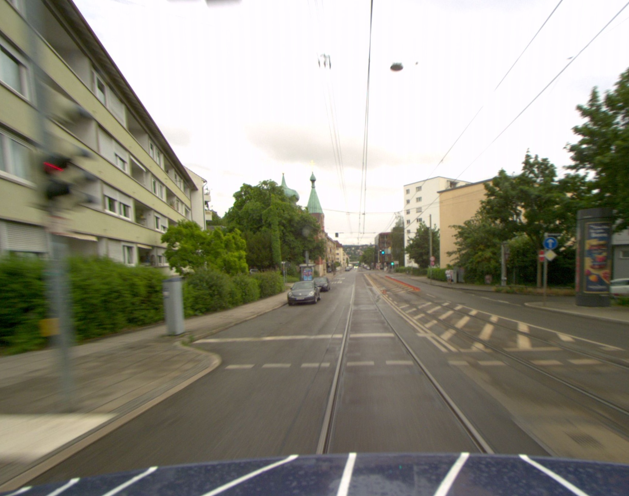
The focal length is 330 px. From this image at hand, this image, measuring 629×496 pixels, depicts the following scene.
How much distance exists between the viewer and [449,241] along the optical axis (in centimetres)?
4514

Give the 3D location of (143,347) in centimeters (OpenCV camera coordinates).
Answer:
(-432, 261, 893)

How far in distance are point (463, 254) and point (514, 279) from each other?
857 centimetres

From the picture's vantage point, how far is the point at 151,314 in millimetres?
12206

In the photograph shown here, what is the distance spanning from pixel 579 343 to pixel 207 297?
14772 millimetres

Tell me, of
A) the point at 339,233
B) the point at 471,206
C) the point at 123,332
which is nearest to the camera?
the point at 123,332

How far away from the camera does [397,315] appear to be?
48.5 feet

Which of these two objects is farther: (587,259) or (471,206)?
(471,206)

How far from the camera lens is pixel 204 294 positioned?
1594cm

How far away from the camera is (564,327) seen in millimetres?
10236

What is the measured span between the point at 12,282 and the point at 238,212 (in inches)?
2243

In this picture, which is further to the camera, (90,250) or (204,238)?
(204,238)

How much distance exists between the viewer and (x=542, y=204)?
24.4 metres

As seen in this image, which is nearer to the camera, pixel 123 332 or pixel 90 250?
pixel 123 332

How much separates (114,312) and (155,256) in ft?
57.0

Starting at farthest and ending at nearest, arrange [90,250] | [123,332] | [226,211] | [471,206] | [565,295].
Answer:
[226,211]
[471,206]
[565,295]
[90,250]
[123,332]

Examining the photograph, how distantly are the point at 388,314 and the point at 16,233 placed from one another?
13.5 metres

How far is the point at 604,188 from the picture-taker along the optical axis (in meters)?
16.8

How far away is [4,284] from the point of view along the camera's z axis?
26.8 ft

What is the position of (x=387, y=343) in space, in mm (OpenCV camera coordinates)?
(1969, 2547, 8482)

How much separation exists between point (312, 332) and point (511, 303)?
14741 millimetres

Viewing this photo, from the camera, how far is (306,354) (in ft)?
24.7

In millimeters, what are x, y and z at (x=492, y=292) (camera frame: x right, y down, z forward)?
(15817, 3857, 27316)
